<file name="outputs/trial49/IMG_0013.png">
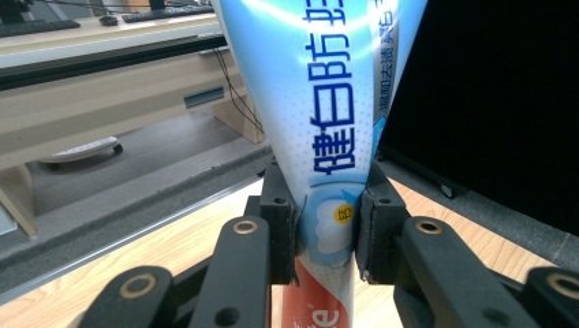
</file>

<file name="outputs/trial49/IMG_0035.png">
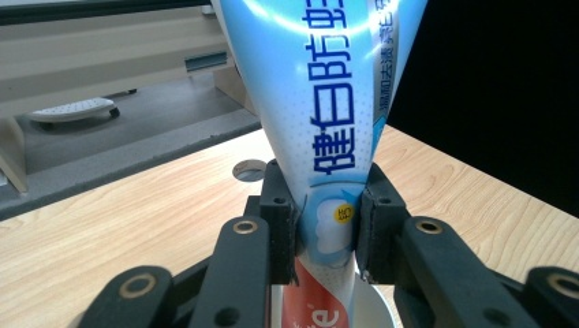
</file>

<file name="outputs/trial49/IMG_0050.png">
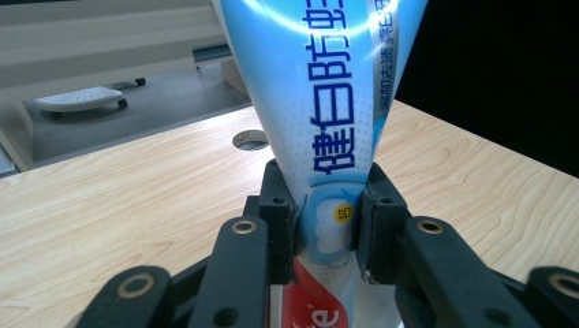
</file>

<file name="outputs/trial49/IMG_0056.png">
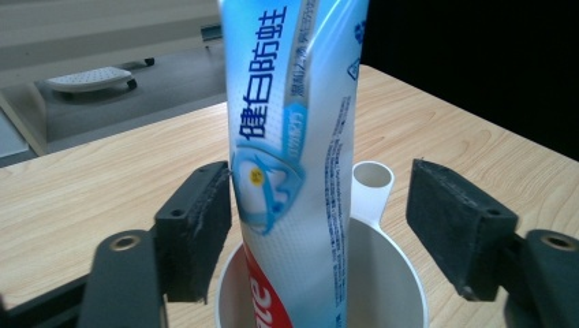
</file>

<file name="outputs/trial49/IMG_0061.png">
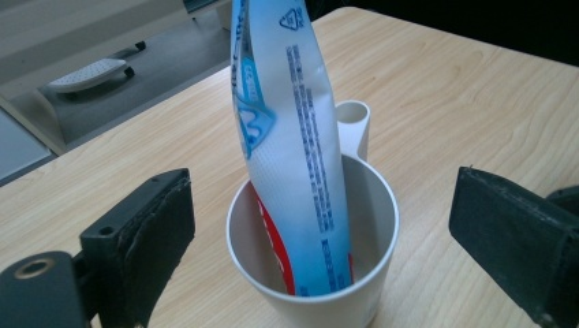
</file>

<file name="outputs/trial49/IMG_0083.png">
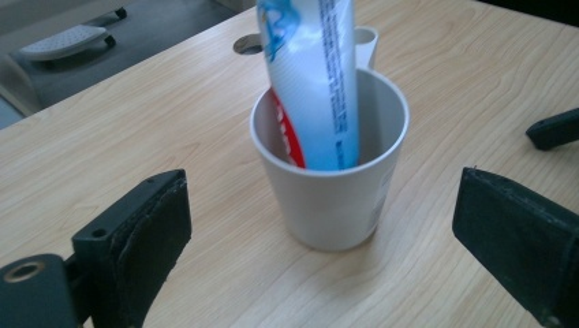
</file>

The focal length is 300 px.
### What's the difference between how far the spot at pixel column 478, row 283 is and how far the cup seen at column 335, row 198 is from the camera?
0.04 meters

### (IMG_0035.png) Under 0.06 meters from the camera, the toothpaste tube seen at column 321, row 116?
no

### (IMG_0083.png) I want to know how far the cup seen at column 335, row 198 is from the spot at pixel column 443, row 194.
0.12 meters

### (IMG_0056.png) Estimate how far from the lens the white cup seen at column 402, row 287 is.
0.12 meters

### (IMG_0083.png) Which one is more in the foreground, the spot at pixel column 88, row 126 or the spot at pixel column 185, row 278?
the spot at pixel column 185, row 278

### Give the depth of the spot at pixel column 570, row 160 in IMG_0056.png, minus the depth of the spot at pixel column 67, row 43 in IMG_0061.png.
-0.81 meters

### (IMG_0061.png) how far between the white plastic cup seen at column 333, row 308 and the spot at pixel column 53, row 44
1.43 meters

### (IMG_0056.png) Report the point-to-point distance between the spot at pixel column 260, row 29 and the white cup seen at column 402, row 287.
0.11 meters

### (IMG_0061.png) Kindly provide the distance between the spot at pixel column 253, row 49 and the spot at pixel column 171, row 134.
0.27 meters

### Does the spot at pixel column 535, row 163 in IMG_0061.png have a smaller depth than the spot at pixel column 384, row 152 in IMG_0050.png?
yes

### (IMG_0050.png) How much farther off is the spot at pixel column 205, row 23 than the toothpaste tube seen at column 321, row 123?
1.26 meters

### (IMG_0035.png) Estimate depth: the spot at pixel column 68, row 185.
1.27 meters

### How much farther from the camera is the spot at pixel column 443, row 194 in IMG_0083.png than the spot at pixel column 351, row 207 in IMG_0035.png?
0.13 meters

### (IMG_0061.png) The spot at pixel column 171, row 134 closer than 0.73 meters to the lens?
yes

